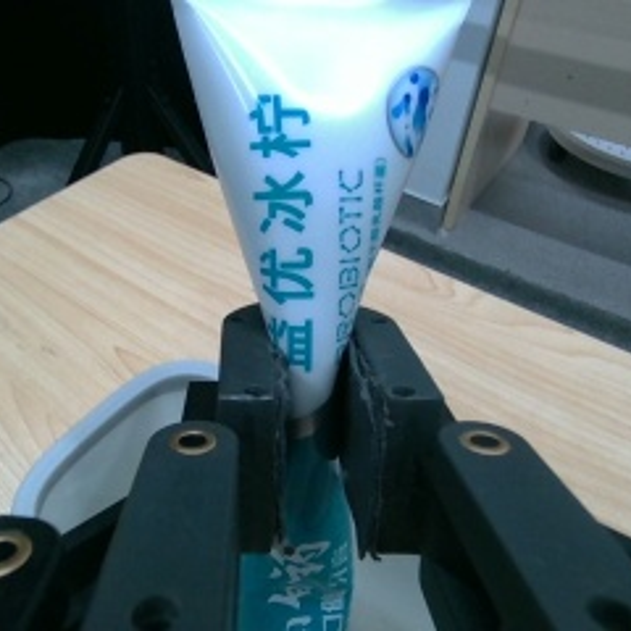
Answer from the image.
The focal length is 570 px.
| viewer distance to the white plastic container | 7 inches. |
